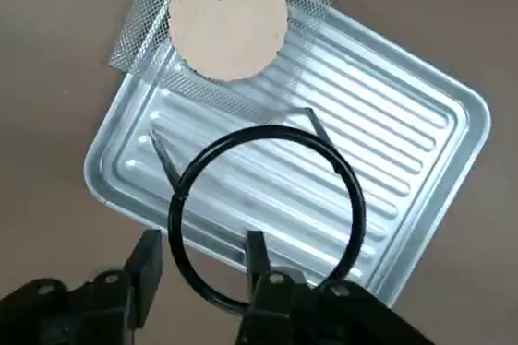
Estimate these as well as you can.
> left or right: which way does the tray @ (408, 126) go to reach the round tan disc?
left
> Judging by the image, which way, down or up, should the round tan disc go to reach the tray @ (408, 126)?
down
